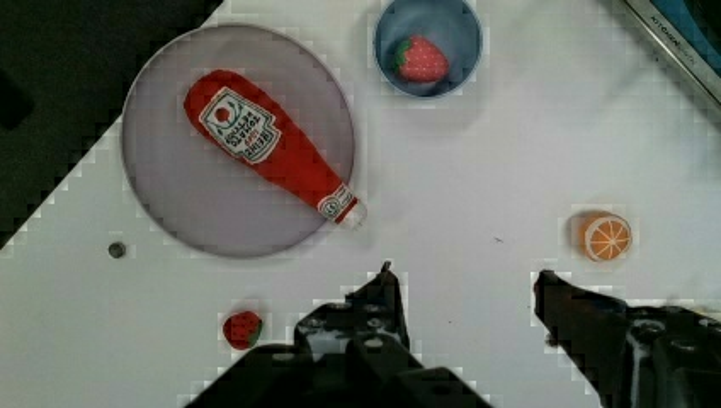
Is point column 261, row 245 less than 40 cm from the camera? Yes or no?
no

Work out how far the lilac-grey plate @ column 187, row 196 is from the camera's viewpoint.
roughly 56.2 cm

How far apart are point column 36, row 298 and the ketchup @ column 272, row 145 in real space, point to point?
roughly 30.7 cm

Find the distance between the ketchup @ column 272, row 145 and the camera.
roughly 51.5 cm

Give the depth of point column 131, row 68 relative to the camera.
roughly 128.2 cm

